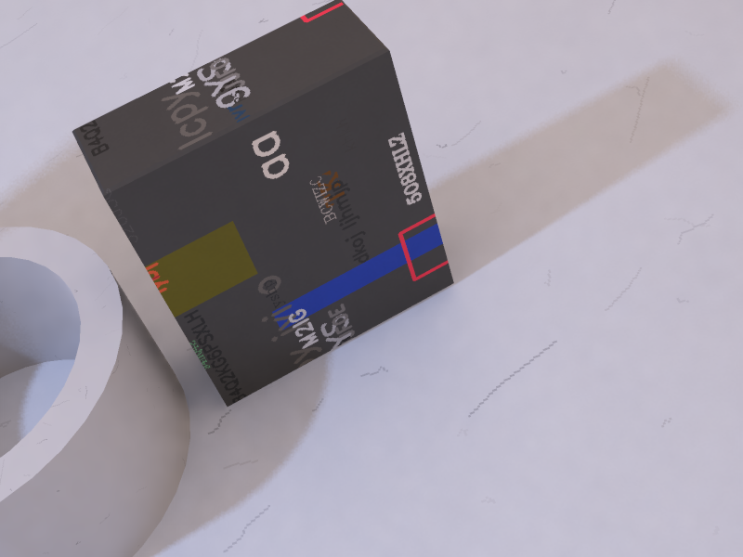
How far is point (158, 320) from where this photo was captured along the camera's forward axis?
0.34 m

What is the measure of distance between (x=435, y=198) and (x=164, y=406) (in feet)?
0.36

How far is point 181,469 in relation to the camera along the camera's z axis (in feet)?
0.98

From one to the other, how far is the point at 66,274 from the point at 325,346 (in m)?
0.07

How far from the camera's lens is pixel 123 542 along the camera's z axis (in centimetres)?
28.2

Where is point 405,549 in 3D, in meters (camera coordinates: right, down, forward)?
(0.008, 0.066, 0.270)

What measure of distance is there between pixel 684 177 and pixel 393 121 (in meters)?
0.10

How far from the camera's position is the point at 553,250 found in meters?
0.32

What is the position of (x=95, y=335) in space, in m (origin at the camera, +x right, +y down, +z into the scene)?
(-0.069, 0.014, 0.274)

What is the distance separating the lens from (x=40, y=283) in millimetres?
307

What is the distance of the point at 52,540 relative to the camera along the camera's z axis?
0.26m

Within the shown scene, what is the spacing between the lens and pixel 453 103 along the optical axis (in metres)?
0.37

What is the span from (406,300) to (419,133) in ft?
0.25

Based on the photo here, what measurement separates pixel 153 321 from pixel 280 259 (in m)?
0.07

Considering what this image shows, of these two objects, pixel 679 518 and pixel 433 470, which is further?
pixel 433 470

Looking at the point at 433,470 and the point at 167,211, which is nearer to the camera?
the point at 167,211

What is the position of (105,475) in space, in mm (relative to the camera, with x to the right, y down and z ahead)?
(-65, 48, 268)

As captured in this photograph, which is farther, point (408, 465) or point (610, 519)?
point (408, 465)

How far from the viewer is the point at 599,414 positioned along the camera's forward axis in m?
0.28

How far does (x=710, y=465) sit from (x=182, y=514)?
0.14m

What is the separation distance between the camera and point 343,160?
0.894 feet
